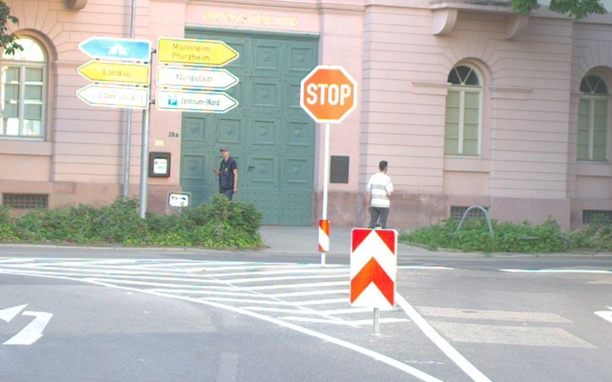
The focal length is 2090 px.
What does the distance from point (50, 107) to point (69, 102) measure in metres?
0.45

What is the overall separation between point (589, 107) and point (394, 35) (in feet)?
19.2

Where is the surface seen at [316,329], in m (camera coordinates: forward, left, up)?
(20.79, -0.10, -1.37)

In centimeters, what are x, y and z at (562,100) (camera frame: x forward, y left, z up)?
(5114, -627, 220)

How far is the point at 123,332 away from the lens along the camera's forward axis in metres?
20.4

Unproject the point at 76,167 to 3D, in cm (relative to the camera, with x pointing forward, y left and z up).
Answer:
(4636, 509, 51)

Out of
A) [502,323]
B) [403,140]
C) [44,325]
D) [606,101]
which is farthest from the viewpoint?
[606,101]

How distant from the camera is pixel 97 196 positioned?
4644 centimetres

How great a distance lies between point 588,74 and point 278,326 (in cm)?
3211

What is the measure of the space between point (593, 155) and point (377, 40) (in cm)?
664

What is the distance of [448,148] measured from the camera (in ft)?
164

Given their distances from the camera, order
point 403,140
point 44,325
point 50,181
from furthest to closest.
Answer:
point 403,140 → point 50,181 → point 44,325

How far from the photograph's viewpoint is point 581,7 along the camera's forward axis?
4606cm

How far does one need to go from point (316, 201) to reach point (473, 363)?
104 ft

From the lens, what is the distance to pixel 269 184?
1929 inches

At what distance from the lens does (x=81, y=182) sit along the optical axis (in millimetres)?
46277

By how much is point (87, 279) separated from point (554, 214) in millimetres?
24640

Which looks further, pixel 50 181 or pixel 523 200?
pixel 523 200

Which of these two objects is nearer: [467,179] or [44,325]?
[44,325]

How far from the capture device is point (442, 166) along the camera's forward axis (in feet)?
164

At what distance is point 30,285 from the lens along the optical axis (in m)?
26.5

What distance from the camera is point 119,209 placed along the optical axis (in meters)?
42.6

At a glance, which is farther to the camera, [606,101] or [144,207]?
[606,101]
